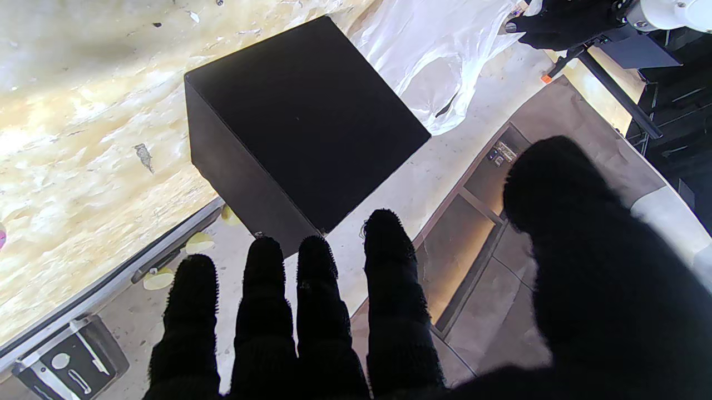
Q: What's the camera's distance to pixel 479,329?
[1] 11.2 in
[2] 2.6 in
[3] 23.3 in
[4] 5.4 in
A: [3] 23.3 in
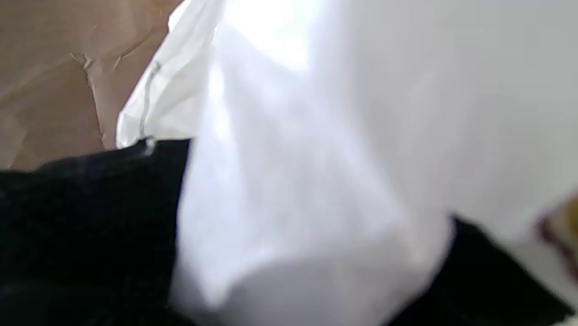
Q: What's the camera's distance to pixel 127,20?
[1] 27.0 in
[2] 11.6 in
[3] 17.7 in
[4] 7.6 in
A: [3] 17.7 in
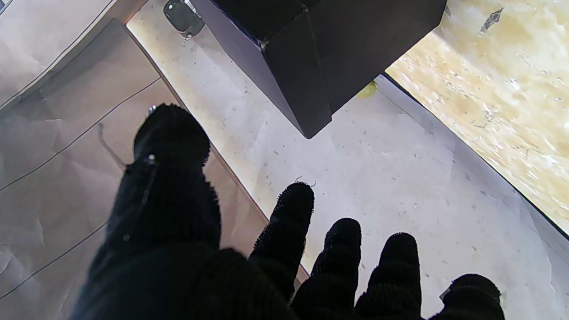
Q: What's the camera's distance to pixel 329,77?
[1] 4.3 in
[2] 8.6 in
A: [2] 8.6 in
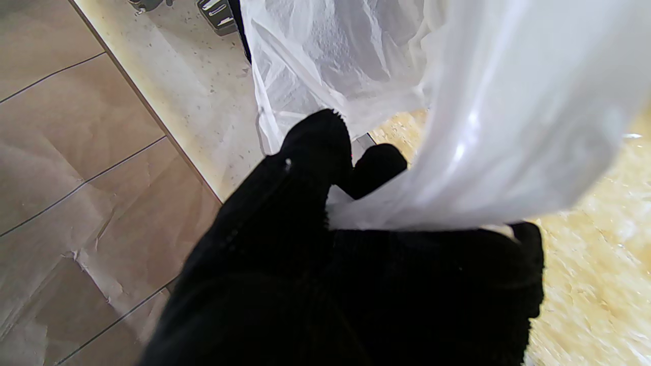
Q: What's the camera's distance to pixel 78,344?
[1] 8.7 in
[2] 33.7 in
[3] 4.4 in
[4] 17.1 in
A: [4] 17.1 in
